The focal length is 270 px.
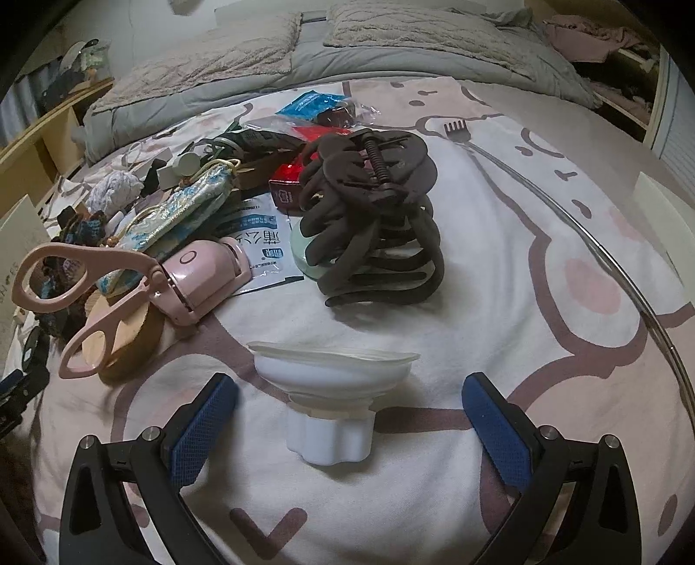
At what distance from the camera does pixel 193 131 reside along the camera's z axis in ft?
1.024

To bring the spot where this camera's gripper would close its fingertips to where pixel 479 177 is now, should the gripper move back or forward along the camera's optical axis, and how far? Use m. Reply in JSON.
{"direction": "forward", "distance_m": 0.046}

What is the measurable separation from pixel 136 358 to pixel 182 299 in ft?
0.144

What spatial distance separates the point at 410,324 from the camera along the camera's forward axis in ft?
0.365

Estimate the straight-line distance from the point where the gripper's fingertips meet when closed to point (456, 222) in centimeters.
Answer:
10.4

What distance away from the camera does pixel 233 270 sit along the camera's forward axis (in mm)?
125

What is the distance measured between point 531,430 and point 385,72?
80.7 centimetres

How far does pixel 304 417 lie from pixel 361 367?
0.085 ft

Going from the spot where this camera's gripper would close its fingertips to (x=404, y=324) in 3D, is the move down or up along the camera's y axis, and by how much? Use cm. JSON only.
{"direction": "up", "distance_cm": 2.6}

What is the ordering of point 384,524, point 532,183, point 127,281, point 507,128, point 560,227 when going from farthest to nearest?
point 507,128
point 532,183
point 560,227
point 127,281
point 384,524

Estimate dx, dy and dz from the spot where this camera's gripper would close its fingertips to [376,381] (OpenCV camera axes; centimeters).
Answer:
(0.6, -1.5, -6.1)

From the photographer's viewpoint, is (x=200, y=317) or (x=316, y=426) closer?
(x=316, y=426)

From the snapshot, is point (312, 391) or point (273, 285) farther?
point (273, 285)

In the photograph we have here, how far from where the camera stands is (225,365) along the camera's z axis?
10.4 cm

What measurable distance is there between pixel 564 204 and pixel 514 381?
0.164 metres

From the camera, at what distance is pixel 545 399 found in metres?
0.081

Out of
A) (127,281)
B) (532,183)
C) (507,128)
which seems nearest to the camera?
(127,281)

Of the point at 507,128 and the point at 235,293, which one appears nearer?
the point at 235,293

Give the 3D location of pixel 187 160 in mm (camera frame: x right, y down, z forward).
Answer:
(-123, -105, 155)

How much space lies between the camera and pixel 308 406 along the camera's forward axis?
74 millimetres

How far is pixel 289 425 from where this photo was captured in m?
0.080

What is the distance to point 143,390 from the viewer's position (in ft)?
0.317

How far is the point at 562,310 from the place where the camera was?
0.104m

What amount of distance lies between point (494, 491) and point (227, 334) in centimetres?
12.7

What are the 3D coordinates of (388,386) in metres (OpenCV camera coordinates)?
(0.011, 0.024, 0.071)

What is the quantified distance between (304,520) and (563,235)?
0.209 meters

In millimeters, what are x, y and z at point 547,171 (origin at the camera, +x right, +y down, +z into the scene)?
(187, -121, 182)
